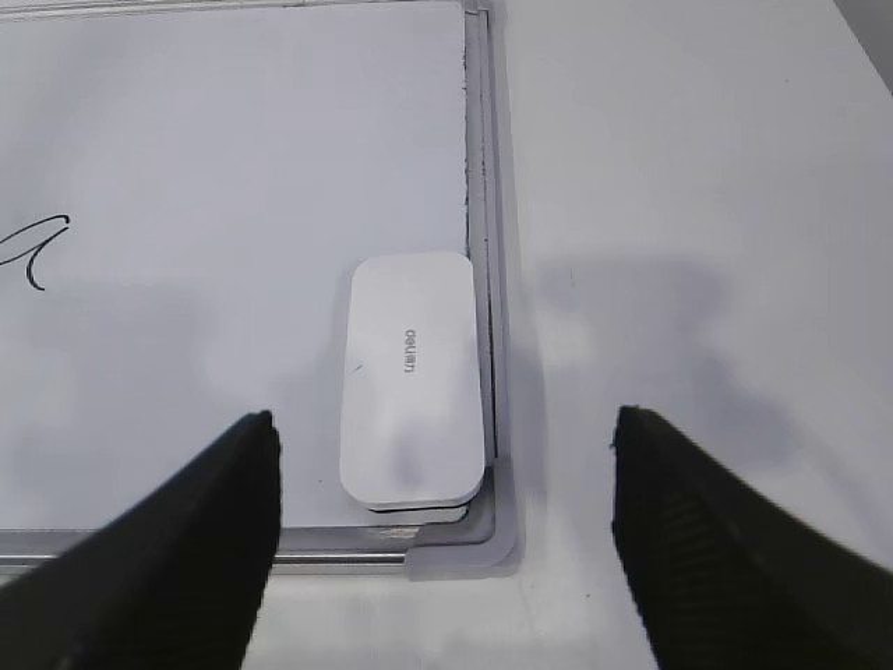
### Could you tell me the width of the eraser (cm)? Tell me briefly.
6.0 centimeters or so.

